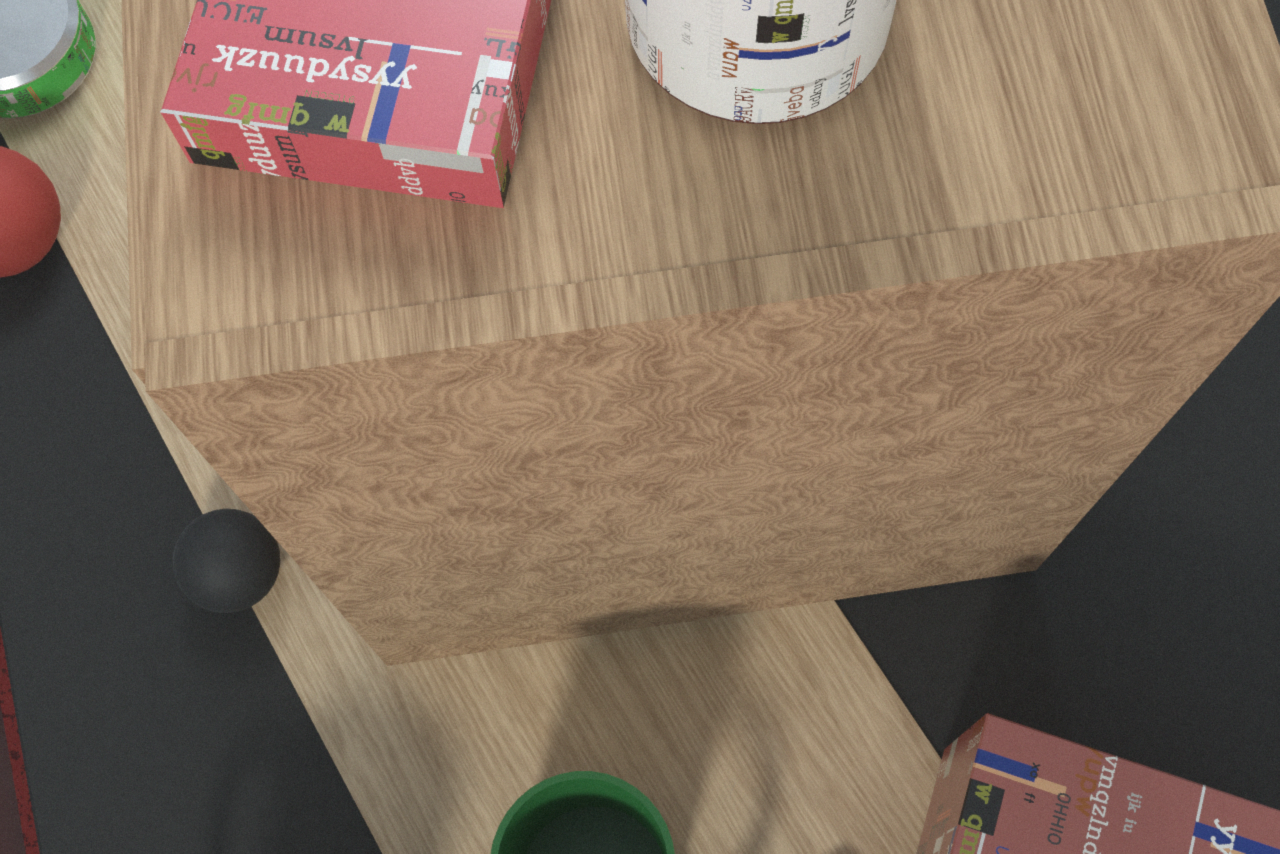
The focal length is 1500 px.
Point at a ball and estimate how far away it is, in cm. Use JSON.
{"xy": [226, 560], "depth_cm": 68.8}
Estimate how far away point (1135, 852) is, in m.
0.585
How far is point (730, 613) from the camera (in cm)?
72.0
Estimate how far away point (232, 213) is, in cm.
40.4
